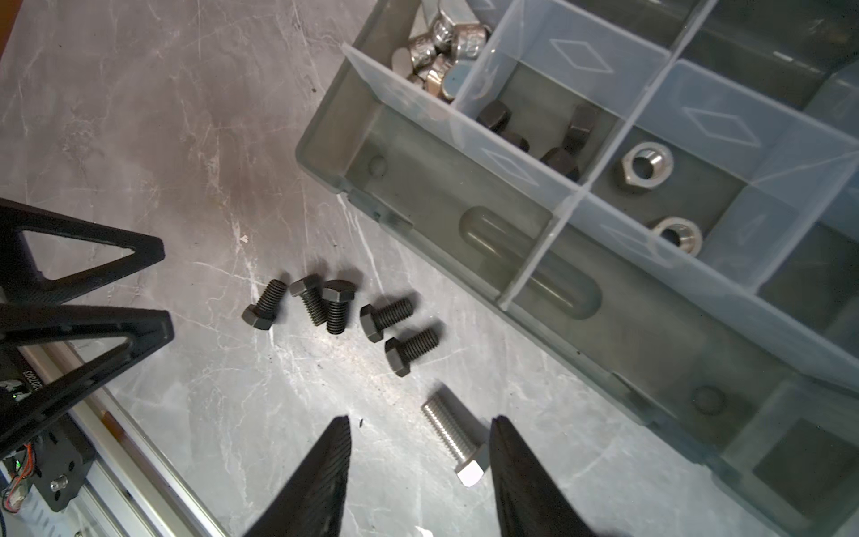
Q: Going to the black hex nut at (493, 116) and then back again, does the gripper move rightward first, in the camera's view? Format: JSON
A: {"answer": "yes"}
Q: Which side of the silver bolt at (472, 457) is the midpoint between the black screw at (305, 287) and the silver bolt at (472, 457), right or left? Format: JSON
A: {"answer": "left"}
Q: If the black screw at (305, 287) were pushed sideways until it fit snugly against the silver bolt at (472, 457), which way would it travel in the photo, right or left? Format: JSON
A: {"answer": "right"}
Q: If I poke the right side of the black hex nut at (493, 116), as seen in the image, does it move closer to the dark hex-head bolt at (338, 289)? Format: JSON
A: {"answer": "yes"}
